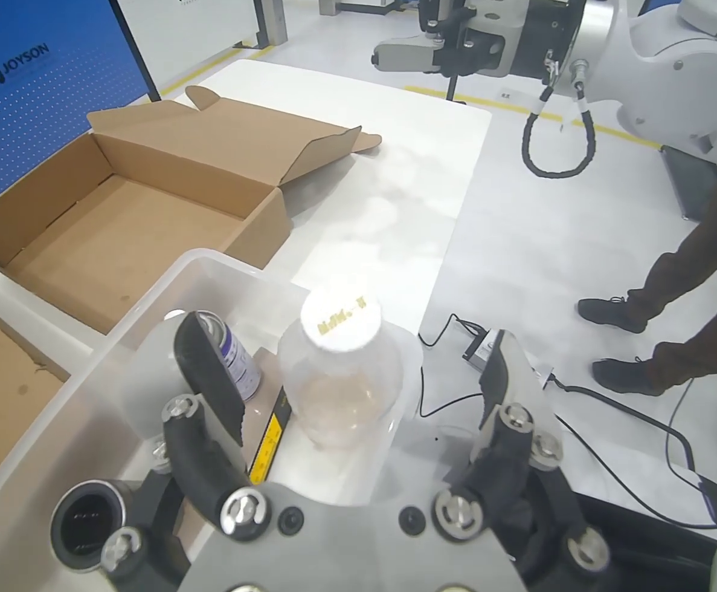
Q: Tell me the distance from the camera to the small labelled can @ (240, 361). (Unit: millimetres) Leave out the unit.
A: 216
Q: Tell me the distance from the camera to pixel (622, 271). (Unit: millimetres) Leave out the unit.
A: 1306
Q: Tell me the distance from the camera to pixel (618, 423). (Unit: millimetres) Leave out the unit.
A: 900
Q: Tell me the distance from the camera to pixel (77, 482). (Unit: millimetres) Leave out the unit.
A: 179
Q: Tell me the distance from the camera to pixel (313, 53). (Unit: millimetres) Leave out the unit.
A: 2831
Q: Tell me the distance from the camera to pixel (221, 287). (Unit: millimetres) Leave out the unit.
A: 251
